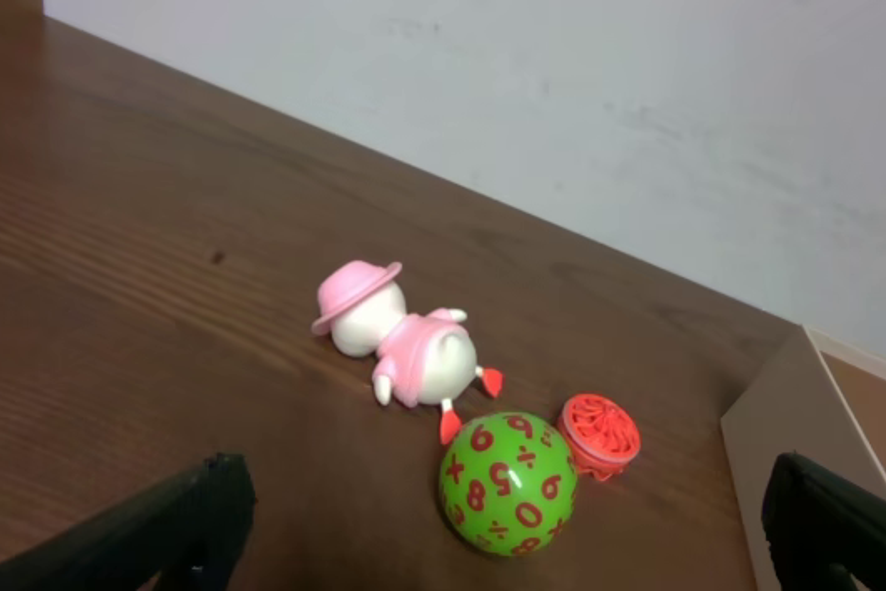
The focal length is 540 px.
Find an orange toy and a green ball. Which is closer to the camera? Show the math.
Orange toy: pixel (598, 426), depth: about 33.2 cm
Green ball: pixel (508, 474), depth: about 23.4 cm
Comparison: 23.4 < 33.2
Closer to the camera: green ball
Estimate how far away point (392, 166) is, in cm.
59.6
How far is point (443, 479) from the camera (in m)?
0.25
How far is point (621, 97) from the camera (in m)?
0.55
